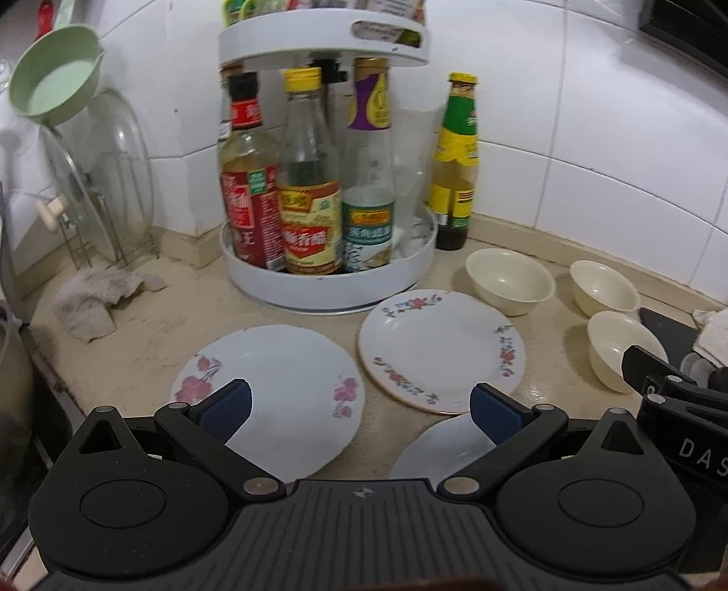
Input: How much more distant from the viewpoint is pixel 493,227 than pixel 356,219? Answer in m.
Output: about 0.169 m
Input: What's the range from the camera to pixel 247,292? Answer in m.
Output: about 0.412 m
Input: What's the camera depth reading for pixel 83,406? Answer in m.
Output: about 0.263 m
Input: Pixel 388,245 is how far from the camera? Answer in m.
Output: about 0.383 m
Input: What's the z-distance of pixel 198,172 from the camera? Answer in m.
Output: about 0.418 m
